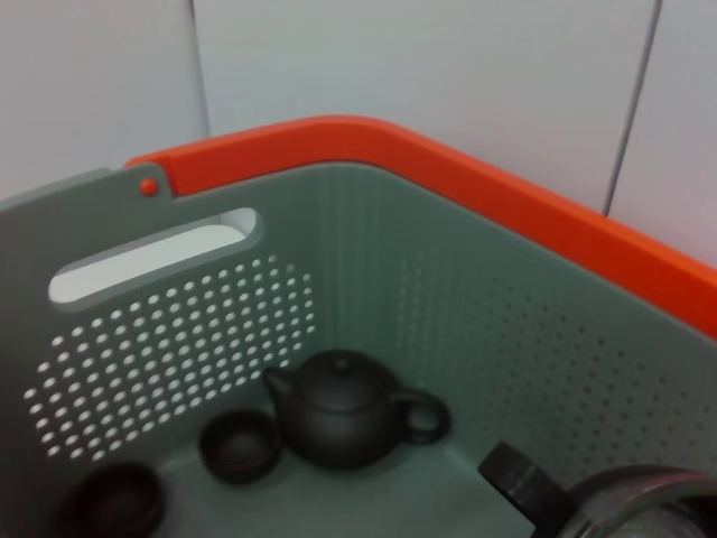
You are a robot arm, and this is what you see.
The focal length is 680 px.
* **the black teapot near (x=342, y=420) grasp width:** 3 in
